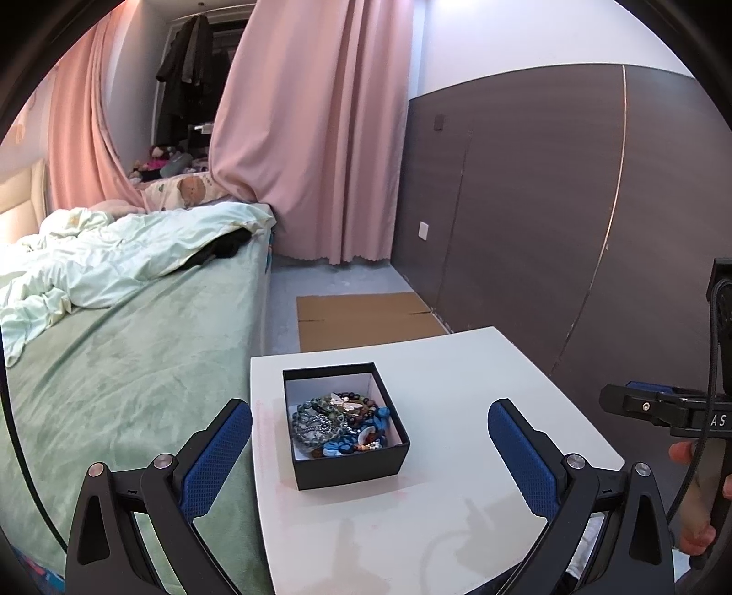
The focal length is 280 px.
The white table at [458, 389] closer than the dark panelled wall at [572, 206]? yep
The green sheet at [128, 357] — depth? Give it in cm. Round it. about 33 cm
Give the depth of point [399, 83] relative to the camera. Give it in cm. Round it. about 124 cm
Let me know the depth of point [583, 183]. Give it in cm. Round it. about 53 cm
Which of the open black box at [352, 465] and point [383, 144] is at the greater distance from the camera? point [383, 144]
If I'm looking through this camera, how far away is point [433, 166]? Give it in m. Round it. about 1.27 m
